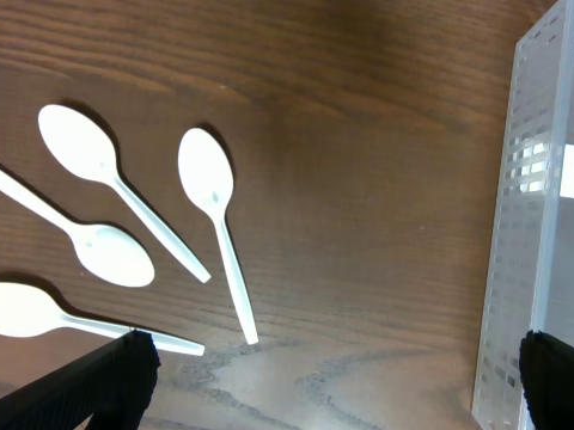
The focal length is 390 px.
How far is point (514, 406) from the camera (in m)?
0.258
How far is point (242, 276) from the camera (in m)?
0.301
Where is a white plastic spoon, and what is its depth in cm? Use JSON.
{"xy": [77, 141], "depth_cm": 28.5}
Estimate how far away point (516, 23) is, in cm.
33.1
